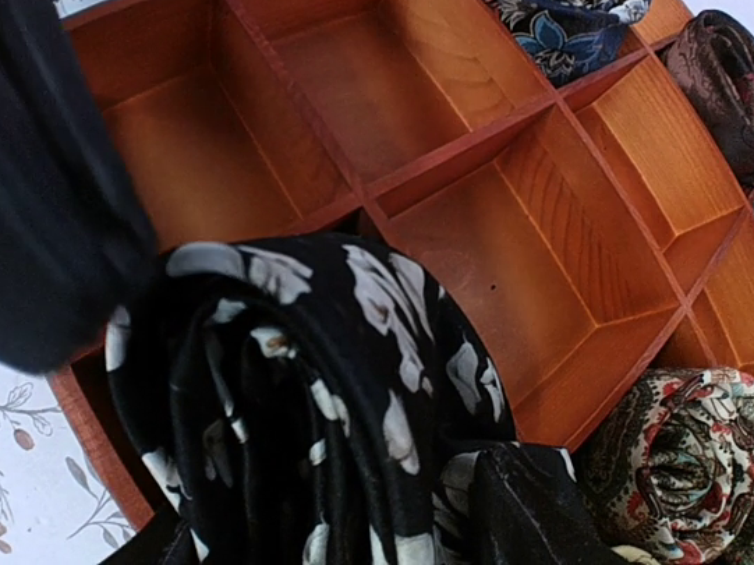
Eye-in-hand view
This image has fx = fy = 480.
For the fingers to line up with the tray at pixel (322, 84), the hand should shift 12mm to the left.
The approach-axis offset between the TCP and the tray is 125mm.
